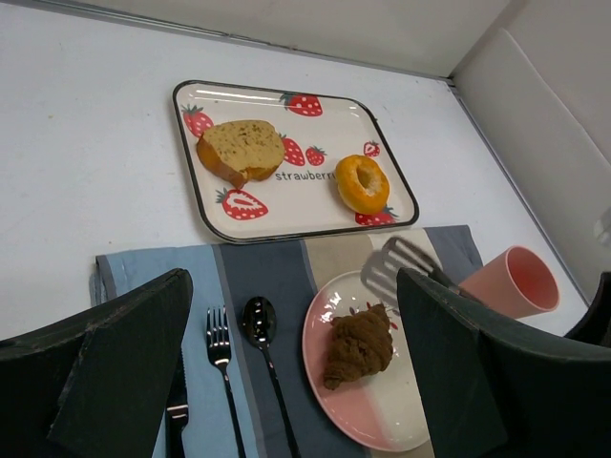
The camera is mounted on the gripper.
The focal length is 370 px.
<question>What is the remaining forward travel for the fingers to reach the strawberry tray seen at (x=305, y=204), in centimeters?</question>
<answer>~27.9 centimeters</answer>
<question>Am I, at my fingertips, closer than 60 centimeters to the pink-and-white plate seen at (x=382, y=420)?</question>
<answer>Yes</answer>
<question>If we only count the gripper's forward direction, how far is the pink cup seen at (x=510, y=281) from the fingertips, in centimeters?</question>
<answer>~14.7 centimeters</answer>
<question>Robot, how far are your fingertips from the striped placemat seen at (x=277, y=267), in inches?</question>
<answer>~11.9 inches</answer>
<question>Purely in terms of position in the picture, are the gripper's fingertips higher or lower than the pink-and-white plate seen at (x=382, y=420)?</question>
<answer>Higher</answer>
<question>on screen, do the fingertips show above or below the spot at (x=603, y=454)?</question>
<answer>Above</answer>
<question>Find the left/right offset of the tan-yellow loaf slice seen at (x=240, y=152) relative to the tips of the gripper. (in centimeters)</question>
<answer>Left 8.2 centimeters</answer>
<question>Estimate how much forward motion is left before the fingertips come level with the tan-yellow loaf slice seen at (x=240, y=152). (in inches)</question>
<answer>~12.2 inches</answer>
